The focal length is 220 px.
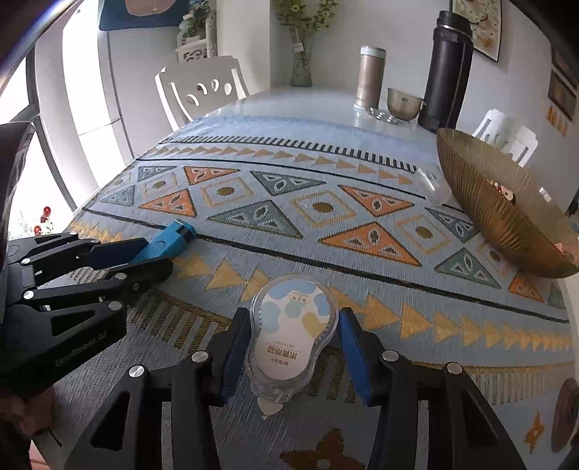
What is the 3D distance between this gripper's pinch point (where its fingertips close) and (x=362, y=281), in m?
0.055

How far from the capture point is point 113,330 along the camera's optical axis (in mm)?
72

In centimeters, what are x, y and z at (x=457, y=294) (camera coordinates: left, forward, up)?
(-13.1, 14.0, -3.0)

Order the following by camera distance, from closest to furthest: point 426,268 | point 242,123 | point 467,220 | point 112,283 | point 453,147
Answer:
point 112,283, point 426,268, point 467,220, point 453,147, point 242,123

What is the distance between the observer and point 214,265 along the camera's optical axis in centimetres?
15.5

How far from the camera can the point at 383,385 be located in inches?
2.52

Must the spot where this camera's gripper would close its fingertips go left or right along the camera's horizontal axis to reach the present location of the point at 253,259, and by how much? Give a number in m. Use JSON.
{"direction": "left", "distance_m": 0.029}

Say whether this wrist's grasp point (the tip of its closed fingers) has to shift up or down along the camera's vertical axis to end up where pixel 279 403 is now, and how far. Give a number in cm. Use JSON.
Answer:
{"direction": "down", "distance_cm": 3.5}

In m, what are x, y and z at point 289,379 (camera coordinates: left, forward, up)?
(0.001, 0.092, -0.056)

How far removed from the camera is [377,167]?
25.5 cm

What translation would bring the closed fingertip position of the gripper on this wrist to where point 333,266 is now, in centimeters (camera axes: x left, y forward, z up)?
(-2.8, 2.8, 3.0)

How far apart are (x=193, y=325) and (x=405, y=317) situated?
5.38 inches

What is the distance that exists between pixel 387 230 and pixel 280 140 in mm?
214

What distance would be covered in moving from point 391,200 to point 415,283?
10.2cm

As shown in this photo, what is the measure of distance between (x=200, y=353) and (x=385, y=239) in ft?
0.523

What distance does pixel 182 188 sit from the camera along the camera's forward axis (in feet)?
0.724

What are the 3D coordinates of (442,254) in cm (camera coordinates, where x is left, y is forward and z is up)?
(-13.3, 16.6, 0.2)

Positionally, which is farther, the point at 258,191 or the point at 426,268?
the point at 258,191

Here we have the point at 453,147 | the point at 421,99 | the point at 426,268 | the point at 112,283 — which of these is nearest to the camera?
the point at 112,283

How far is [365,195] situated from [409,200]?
0.053m

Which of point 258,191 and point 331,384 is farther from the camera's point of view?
point 258,191

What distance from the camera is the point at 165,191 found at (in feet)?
0.715

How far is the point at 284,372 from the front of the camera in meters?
0.094

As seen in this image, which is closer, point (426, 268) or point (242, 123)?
point (426, 268)

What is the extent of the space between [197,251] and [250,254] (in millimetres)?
44

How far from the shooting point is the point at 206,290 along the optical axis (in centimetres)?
14.2

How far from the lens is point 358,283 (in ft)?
0.483
